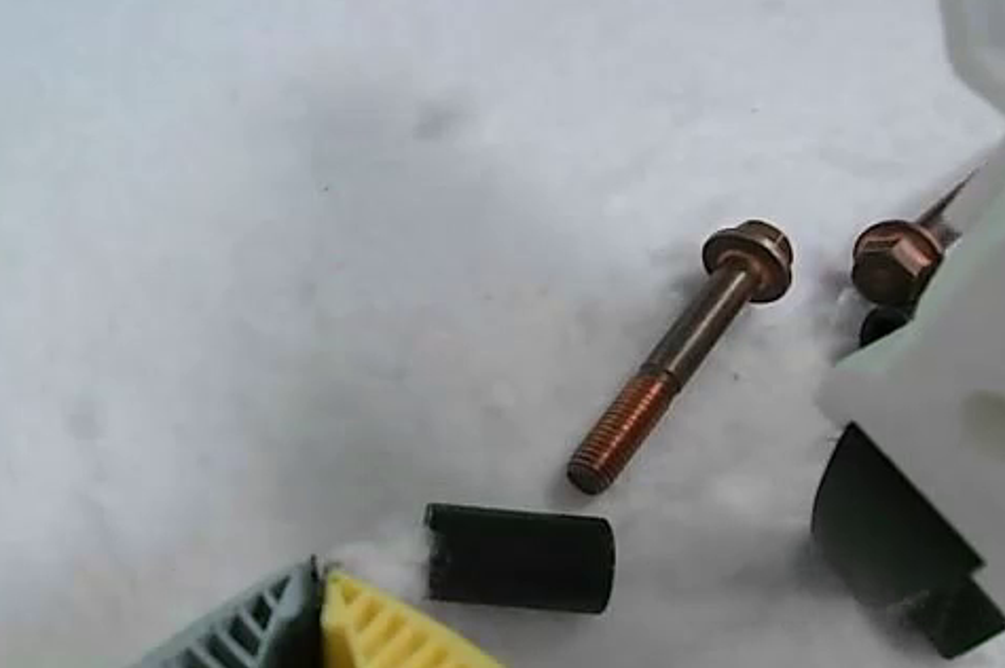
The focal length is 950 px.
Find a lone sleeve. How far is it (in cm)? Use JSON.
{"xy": [523, 559], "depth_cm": 16.8}
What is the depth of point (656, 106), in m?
0.245
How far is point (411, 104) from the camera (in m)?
0.242
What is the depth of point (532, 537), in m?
0.170
